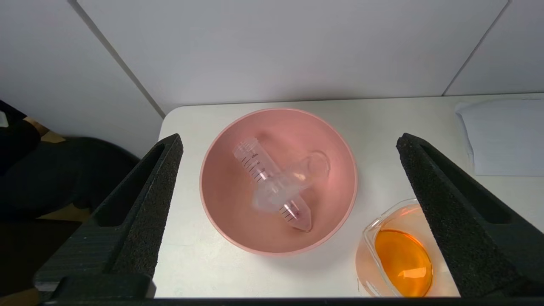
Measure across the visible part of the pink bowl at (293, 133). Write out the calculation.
Real size ≈ 14.8 cm
Edge pixels: (200, 181), (357, 181)
Apparent size = 357 - 200 = 157 px
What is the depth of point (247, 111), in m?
0.389
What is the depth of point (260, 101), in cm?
39.2
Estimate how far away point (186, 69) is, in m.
0.334
